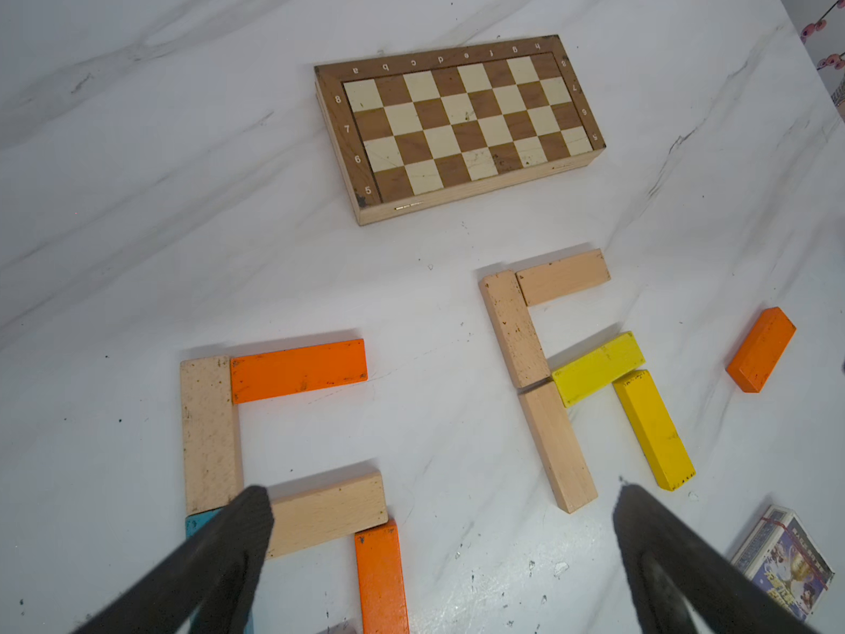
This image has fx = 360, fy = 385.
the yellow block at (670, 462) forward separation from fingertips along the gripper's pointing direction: 15.3 cm.
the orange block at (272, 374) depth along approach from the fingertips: 14.0 cm.
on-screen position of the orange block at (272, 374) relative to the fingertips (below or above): Above.
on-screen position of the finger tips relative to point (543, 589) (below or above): Above.
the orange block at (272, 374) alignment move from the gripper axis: Left by 11.9 cm and down by 6.6 cm.
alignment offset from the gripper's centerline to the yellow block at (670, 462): Right by 19.0 cm and down by 16.2 cm.
